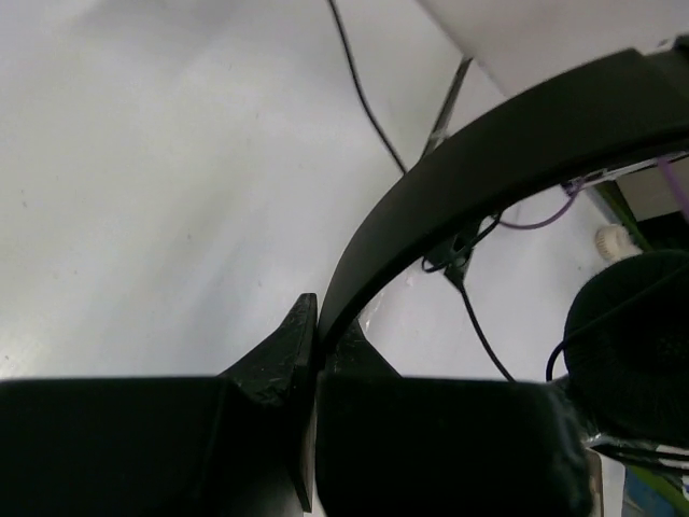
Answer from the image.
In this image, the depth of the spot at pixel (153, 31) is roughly 0.41 m.
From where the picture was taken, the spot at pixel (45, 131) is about 0.34 m away.
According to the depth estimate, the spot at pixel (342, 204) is 0.50 m from the camera.
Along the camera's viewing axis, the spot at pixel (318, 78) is 0.52 m out.
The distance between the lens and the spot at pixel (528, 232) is 0.70 m.
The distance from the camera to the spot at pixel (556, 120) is 0.07 m.
